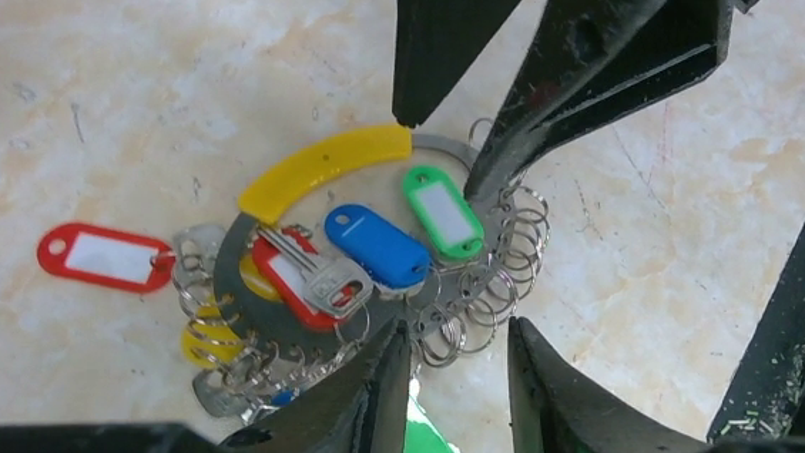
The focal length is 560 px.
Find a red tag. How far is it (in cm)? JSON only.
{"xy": [99, 255], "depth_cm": 20.7}
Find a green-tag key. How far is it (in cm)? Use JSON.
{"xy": [453, 227], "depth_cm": 23.5}
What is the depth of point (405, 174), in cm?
24.9
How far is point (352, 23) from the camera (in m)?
0.275
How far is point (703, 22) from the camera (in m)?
0.122
